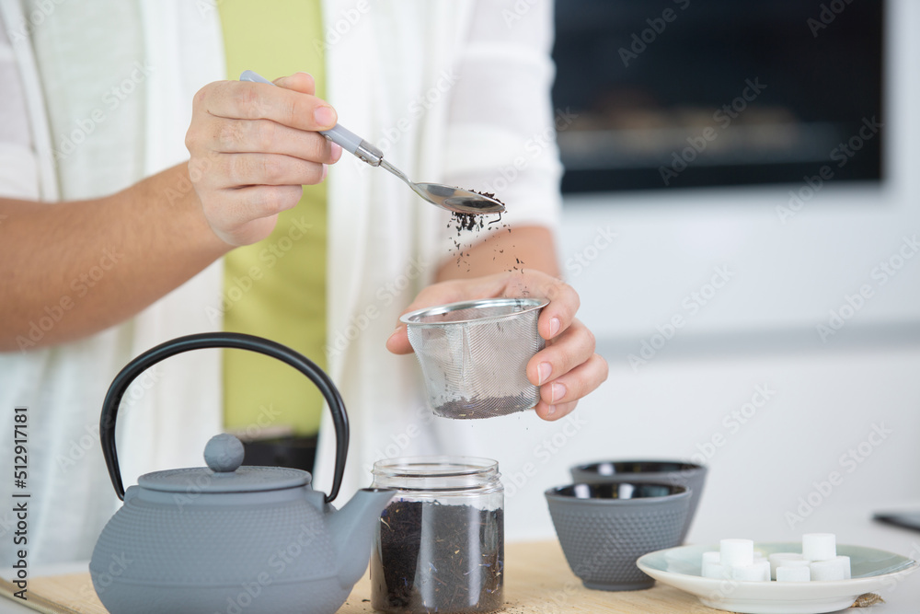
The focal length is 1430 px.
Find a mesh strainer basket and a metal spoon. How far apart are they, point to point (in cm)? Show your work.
Mesh strainer basket: at (477, 355), depth ≈ 74.9 cm
Metal spoon: at (421, 190), depth ≈ 78.7 cm
Offset in the image plane ≈ 9.4 cm
Depth offset = 78.7 - 74.9 = 3.8 cm
Straight-line distance = sqrt(offset in the image plane^2 + depth offset^2) = sqrt(9.4^2 + 3.8^2) = 10.1 cm
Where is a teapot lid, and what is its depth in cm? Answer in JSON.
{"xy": [224, 473], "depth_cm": 68.4}
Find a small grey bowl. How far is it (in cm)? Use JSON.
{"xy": [616, 529], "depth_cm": 76.7}
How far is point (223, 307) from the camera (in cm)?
99.2
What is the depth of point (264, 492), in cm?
66.7
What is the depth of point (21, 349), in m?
0.95
